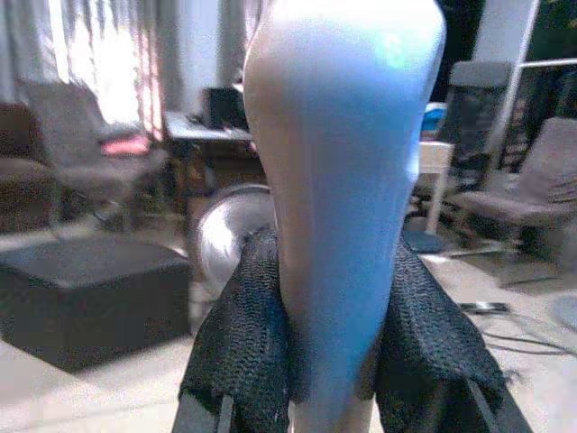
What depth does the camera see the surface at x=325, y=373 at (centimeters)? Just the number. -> 6.7
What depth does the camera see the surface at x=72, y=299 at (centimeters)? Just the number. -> 93.2
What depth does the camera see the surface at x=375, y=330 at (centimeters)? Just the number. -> 6.6
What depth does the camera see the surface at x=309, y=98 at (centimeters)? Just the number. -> 6.2
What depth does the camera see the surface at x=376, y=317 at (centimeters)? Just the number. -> 6.4
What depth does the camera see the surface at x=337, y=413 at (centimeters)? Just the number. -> 7.4
